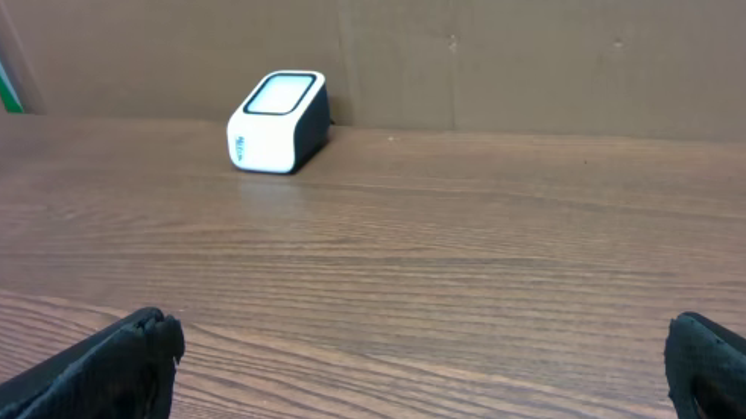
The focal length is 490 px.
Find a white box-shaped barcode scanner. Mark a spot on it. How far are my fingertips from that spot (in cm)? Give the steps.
Where the fingertips would meet: pixel (430, 336), depth ≈ 9.5 cm
White box-shaped barcode scanner: pixel (278, 125), depth ≈ 55.3 cm
Ahead = object depth - fingertip depth = 55.3 - 9.5 = 45.8 cm
Right of the fingertips ≈ -17.1 cm
Down from the fingertips ≈ -6.9 cm
Straight-line distance = sqrt(ahead^2 + right^2 + down^2) = sqrt(45.8^2 + (-17.1)^2 + (-6.9)^2) = 49.4 cm
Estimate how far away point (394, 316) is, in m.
0.355
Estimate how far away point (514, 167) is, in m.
0.550
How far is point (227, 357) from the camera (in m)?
0.330
